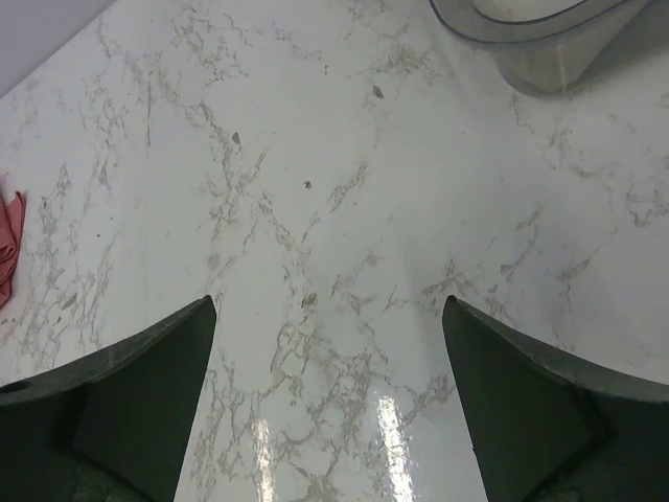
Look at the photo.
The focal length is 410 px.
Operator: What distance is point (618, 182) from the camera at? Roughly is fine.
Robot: 20 cm.
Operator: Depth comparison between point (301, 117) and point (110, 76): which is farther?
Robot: Point (110, 76).
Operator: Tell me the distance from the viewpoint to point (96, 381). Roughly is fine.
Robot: 8 cm.
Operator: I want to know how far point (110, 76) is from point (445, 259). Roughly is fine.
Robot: 47 cm.
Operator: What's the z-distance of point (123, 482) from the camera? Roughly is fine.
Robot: 9 cm.
